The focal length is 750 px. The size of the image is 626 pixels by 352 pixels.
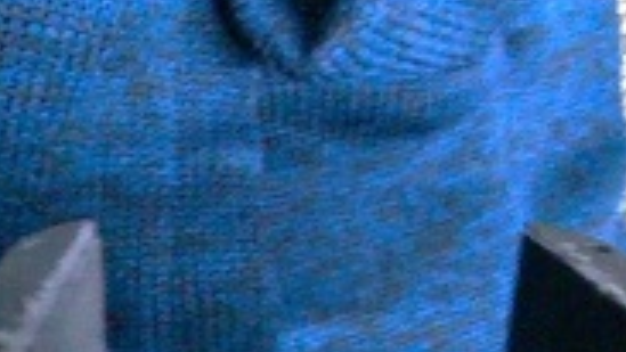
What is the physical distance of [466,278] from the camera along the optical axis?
0.442 ft

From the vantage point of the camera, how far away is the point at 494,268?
13.7 cm

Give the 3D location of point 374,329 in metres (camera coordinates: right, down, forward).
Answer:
(0.010, 0.026, 0.128)

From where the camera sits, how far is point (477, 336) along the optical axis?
0.133 m

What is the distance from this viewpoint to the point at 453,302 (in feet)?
0.436

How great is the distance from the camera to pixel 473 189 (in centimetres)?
13.7

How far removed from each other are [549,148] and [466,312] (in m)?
0.044

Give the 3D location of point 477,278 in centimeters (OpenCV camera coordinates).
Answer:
(2.9, 1.9, 13.5)

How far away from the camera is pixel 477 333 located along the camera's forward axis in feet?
0.438

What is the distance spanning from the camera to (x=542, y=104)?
0.512 feet

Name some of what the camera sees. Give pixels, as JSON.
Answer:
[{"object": "blue knit garment", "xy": [32, 76]}]

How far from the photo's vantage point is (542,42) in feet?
0.502
